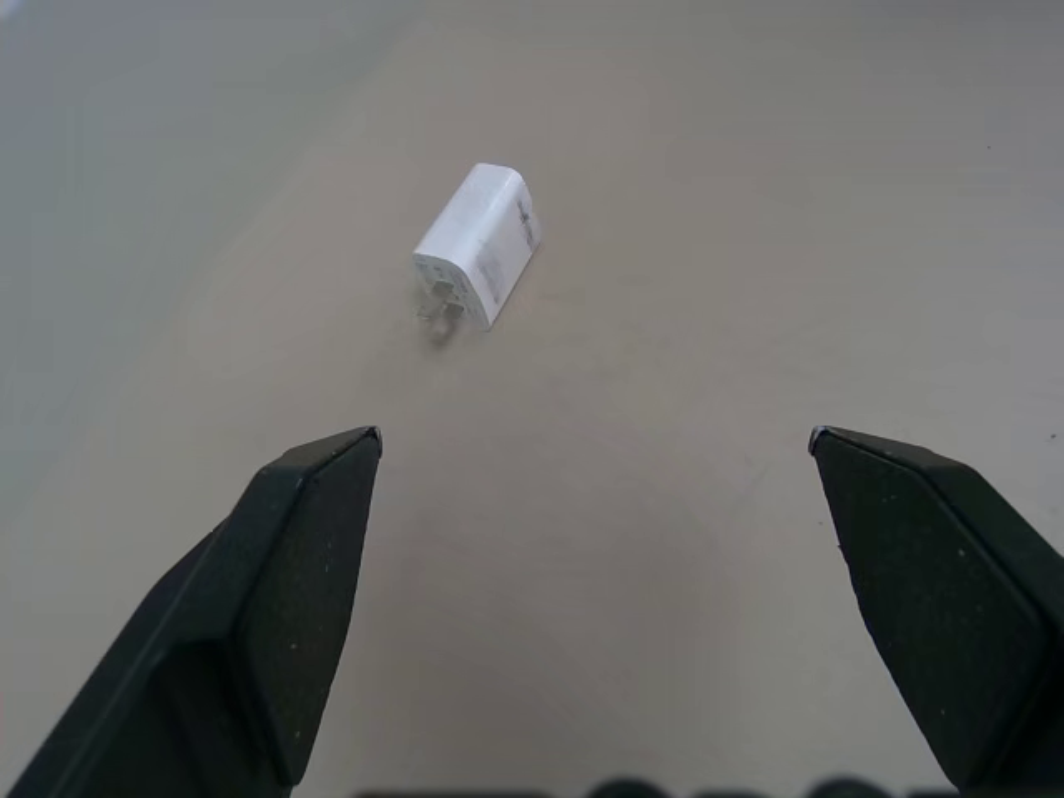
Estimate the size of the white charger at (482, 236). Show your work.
True size ≈ 6.2 cm
Edges: (435, 319), (519, 174)
Size in the image = sqrt((519 - 435)^2 + (319 - 174)^2) = 168 px
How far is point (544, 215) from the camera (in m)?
0.262
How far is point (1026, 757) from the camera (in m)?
0.062
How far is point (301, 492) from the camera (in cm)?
7.4
